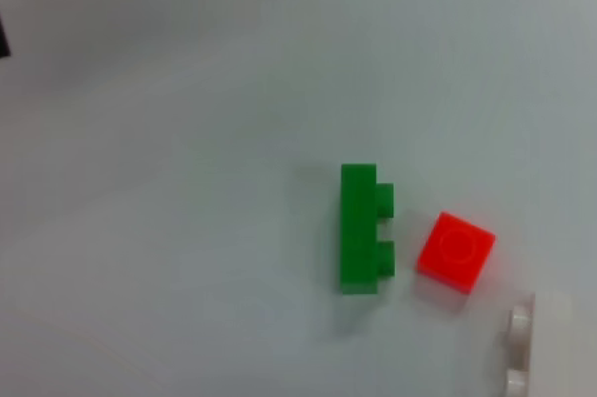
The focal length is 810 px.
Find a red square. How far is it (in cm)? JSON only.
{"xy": [454, 255], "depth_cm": 20.7}
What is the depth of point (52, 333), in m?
0.218
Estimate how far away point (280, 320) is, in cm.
21.4
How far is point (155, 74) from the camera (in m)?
0.237
